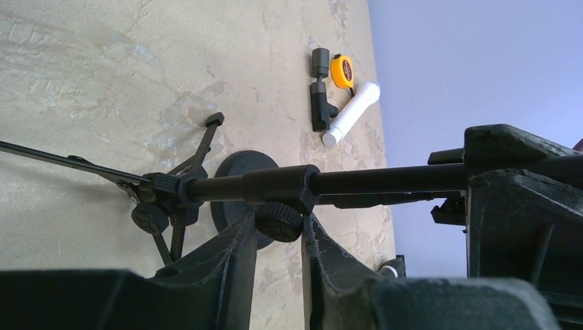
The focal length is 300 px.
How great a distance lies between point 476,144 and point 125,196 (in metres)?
0.228

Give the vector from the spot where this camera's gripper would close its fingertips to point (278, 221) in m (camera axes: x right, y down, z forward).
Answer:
(0.000, -0.001, -0.019)

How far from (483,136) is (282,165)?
301 millimetres

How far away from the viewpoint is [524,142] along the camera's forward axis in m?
0.098

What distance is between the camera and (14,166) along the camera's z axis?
0.565 feet

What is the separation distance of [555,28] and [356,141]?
0.449 metres

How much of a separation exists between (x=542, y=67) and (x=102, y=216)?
77.8 cm

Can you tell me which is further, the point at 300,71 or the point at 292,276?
the point at 300,71

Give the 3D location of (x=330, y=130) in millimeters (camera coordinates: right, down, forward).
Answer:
(54, -58, 470)

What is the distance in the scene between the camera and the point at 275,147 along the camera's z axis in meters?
0.379

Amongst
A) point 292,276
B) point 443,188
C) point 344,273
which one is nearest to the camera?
point 344,273

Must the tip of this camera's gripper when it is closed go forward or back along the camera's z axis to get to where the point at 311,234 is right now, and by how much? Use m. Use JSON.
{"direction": "back", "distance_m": 0.042}

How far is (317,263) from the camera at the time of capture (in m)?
0.081

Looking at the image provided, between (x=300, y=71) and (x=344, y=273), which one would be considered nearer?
(x=344, y=273)

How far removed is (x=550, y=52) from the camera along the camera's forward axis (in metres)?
0.583

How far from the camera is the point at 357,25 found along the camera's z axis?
0.676 metres

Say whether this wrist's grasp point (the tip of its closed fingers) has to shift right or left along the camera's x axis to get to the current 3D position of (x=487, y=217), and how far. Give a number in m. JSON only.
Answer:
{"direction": "right", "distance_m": 0.083}

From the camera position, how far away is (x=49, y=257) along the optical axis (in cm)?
18.1

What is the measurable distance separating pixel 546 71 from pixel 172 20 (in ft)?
2.285

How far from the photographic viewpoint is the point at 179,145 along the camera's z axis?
26.5 cm

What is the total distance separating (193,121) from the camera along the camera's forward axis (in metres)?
0.279

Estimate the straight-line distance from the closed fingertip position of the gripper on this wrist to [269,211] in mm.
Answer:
18

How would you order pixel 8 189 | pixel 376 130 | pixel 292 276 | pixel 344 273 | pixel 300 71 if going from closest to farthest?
pixel 344 273 → pixel 8 189 → pixel 292 276 → pixel 300 71 → pixel 376 130

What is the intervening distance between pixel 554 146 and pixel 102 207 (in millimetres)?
255

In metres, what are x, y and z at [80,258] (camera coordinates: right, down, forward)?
(-0.143, 0.060, 0.194)

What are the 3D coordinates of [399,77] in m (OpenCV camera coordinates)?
(0.262, -0.228, 0.743)

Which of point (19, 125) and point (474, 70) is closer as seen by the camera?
point (19, 125)
